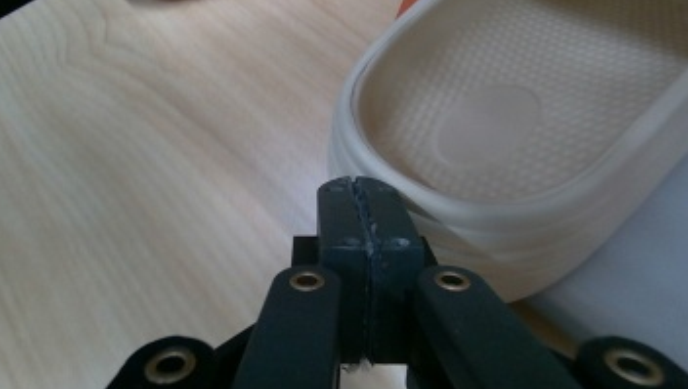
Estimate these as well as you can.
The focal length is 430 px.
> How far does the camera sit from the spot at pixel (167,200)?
approximately 18.4 centimeters
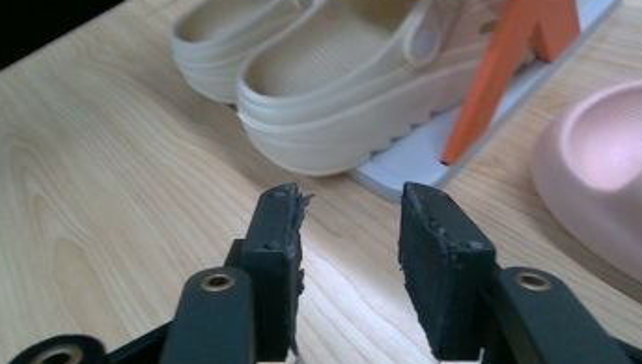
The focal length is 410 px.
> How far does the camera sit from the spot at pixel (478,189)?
approximately 22.6 centimeters
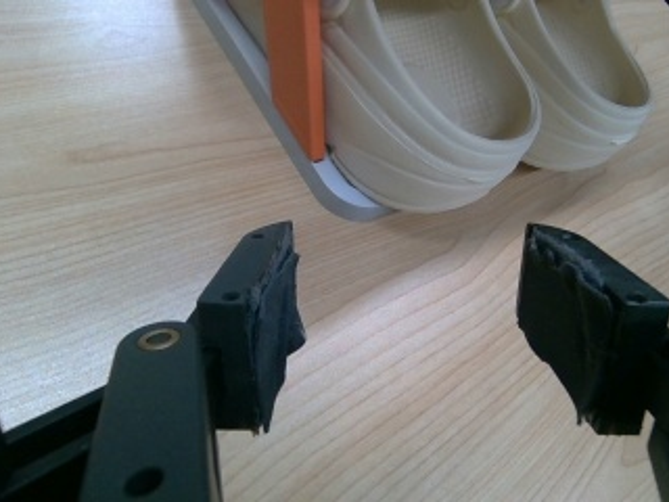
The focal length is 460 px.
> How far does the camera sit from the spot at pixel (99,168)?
approximately 18.3 centimeters
